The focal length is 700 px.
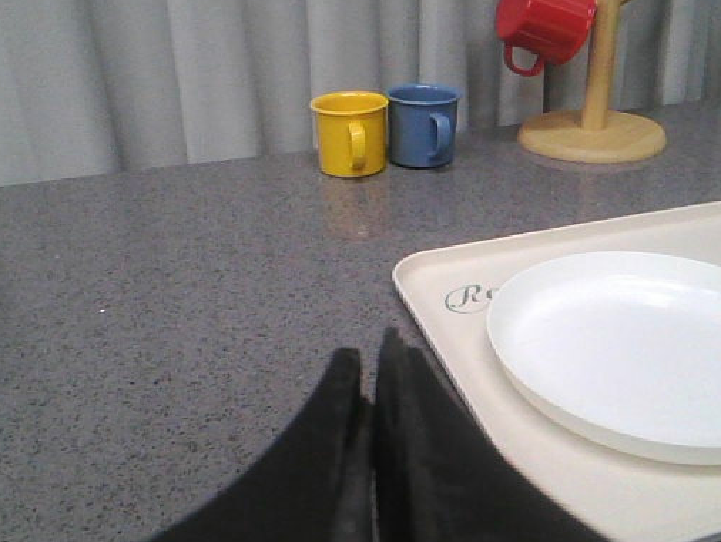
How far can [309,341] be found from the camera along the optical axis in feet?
1.432

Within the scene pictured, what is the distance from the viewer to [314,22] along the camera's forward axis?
708 mm

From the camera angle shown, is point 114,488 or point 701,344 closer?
point 114,488

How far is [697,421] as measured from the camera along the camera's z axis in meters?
0.350

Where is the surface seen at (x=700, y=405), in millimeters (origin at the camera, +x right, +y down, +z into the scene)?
(175, 69, 361)

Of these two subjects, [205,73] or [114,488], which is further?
[205,73]

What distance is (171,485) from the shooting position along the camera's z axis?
13.32 inches

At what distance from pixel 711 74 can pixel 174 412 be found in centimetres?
78.2

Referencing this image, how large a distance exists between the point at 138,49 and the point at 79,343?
35.8 cm

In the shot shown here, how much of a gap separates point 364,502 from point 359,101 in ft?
2.127

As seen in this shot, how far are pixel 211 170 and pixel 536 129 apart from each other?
1.161 feet

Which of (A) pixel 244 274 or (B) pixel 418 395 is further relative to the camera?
(A) pixel 244 274

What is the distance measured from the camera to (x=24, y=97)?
67.5 centimetres

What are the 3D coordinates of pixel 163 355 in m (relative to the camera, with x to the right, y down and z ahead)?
(-0.120, 0.051, 0.433)

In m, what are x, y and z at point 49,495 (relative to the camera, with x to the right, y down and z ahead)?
(-0.145, 0.104, 0.339)

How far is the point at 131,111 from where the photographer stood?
28.24 inches

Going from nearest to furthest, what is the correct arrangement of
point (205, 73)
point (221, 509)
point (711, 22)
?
point (221, 509) → point (205, 73) → point (711, 22)

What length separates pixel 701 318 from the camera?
43.0 cm

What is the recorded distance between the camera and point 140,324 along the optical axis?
46.6 cm

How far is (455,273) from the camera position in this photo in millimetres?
502

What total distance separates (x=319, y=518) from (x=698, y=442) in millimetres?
320

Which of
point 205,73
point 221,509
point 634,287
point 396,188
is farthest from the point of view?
point 205,73
